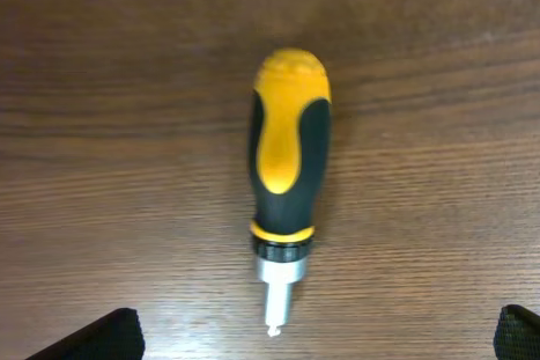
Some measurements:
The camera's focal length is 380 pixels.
What's the camera depth reading for the yellow-black screwdriver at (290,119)? Reply in plain English.
Answer: I'd estimate 4.8 inches.
Q: lateral offset of the yellow-black screwdriver from the end effector's fingertips. Reply in plain English.
Answer: My estimate is 0.4 inches left.
